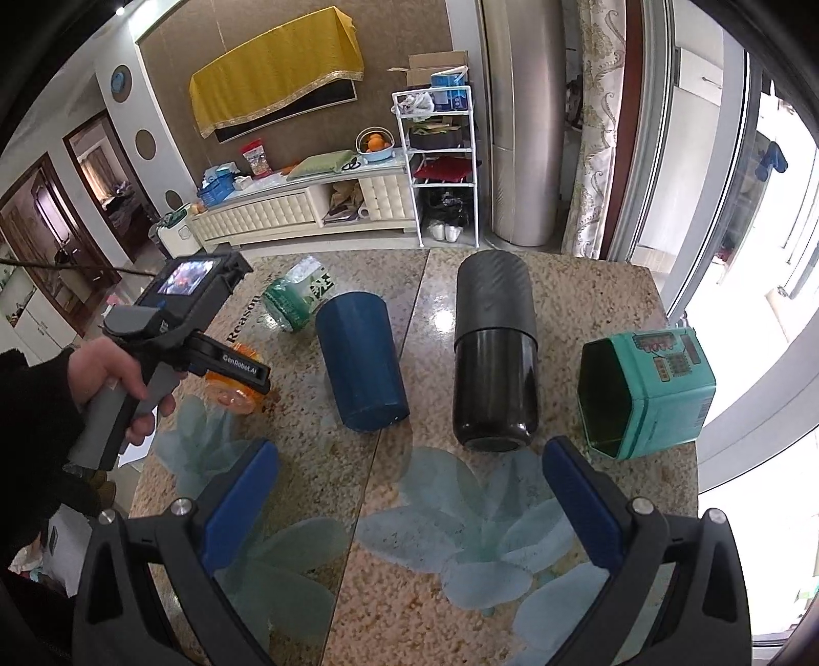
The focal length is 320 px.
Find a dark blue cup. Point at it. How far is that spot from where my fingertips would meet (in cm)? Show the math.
Where the fingertips would meet: pixel (415, 435), depth: about 12.9 cm
Dark blue cup: pixel (353, 329), depth: about 26.5 cm
Ahead = object depth - fingertip depth = 26.5 - 12.9 = 13.6 cm
Right of the fingertips: about -5.2 cm
Down from the fingertips: about -5.3 cm
Total distance = sqrt(ahead^2 + right^2 + down^2) = sqrt(13.6^2 + (-5.2)^2 + (-5.3)^2) = 15.5 cm
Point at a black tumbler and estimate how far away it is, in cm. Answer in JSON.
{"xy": [496, 336], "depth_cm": 23.4}
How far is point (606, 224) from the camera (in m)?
1.188
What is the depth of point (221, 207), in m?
1.665
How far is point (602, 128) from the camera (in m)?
0.795
